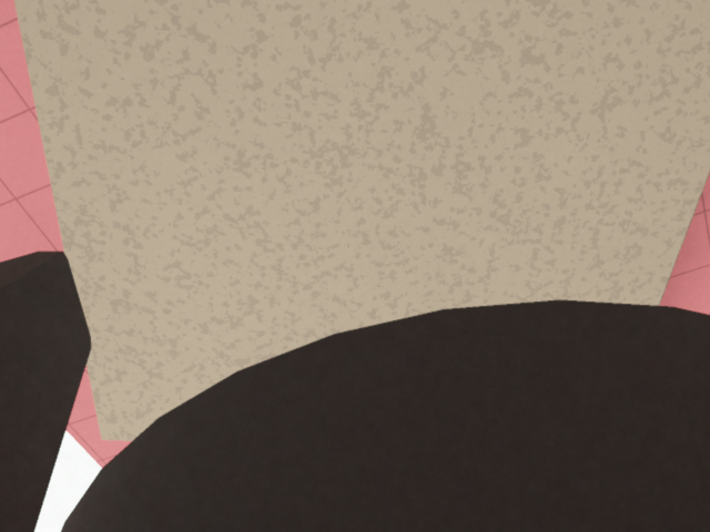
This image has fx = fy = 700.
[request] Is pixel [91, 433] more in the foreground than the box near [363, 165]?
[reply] No
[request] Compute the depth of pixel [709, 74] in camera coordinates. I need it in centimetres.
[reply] 16.9 centimetres
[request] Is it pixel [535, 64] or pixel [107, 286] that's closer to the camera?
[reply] Pixel [535, 64]
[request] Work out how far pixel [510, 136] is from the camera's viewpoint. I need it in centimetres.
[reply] 17.9 centimetres
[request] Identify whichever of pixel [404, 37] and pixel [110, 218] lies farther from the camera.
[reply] Pixel [110, 218]
